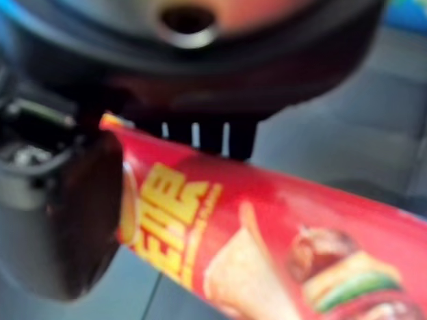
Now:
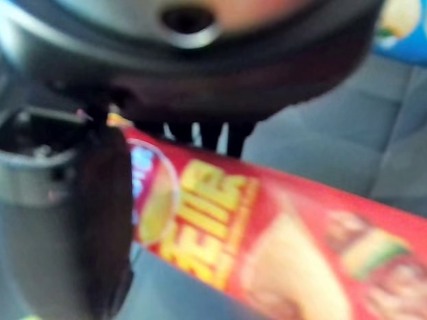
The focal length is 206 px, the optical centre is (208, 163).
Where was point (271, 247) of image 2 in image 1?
moved
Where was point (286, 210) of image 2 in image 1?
moved
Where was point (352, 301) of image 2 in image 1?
out of view
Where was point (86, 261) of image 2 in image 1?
on the gripper
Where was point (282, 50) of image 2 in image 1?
on the gripper
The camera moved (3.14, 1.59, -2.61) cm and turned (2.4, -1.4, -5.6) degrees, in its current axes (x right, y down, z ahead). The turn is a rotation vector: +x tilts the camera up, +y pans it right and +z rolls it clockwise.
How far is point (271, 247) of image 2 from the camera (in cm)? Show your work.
In image 1: it moved, so can't triangulate
Depth by eye ≈ 7.0 cm
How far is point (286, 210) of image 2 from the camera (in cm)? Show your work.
In image 1: it moved, so can't triangulate
Depth by eye ≈ 7.0 cm
